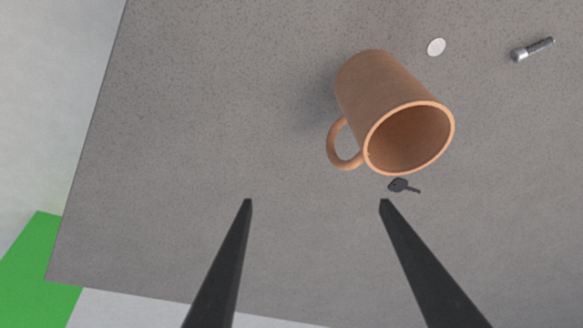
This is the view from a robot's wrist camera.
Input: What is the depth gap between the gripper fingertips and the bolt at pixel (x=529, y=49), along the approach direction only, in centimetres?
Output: 22.3 cm
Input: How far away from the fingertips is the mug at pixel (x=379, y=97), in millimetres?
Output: 145 mm
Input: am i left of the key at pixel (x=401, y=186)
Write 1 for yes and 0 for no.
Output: 1
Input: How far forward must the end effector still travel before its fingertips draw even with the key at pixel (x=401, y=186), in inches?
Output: 10.6 in
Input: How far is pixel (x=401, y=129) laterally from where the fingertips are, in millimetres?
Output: 104 mm right
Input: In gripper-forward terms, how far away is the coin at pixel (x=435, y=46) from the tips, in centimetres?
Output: 22.1 cm
